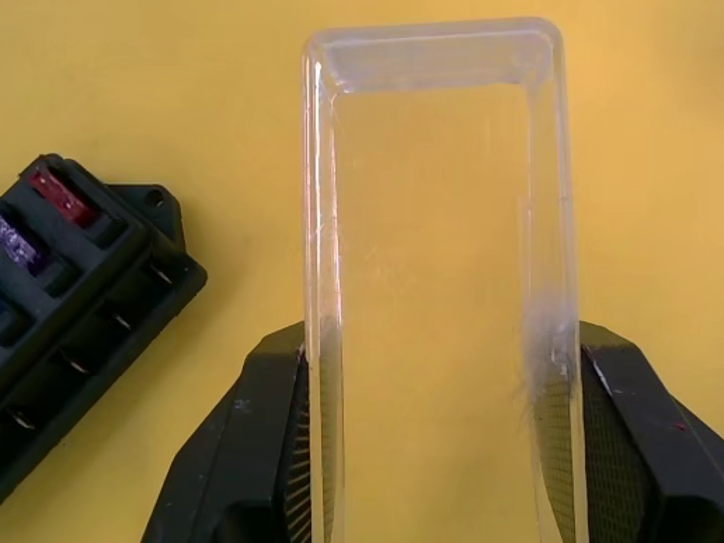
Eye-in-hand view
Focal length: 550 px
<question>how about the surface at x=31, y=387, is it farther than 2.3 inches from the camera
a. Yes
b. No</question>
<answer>a.</answer>
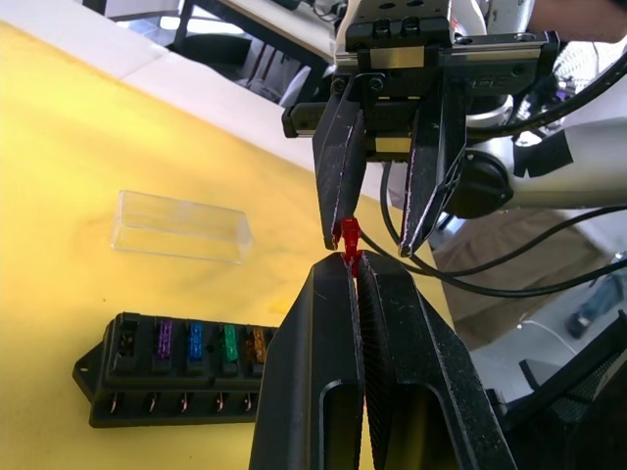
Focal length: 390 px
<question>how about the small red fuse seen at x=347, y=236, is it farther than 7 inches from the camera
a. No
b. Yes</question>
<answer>a.</answer>
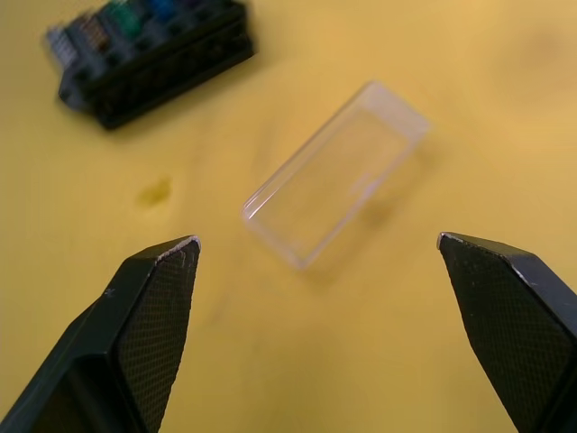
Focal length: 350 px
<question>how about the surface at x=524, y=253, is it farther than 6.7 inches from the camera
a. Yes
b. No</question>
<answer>b.</answer>
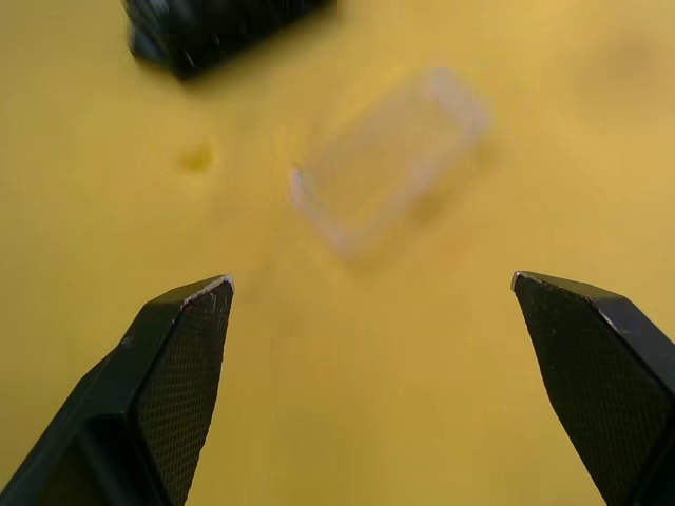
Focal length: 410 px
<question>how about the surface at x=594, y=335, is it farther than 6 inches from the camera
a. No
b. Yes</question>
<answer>a.</answer>
